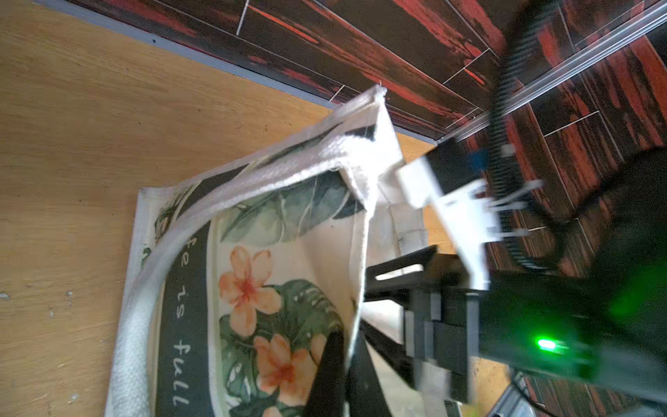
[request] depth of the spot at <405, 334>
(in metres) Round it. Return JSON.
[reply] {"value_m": 0.15}
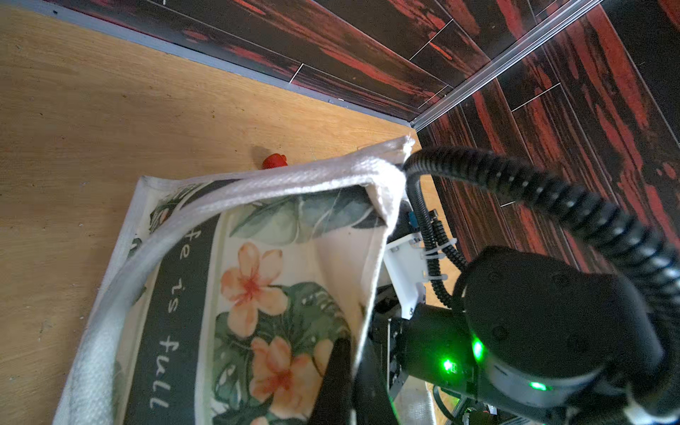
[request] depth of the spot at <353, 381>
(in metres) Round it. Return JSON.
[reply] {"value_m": 0.07}
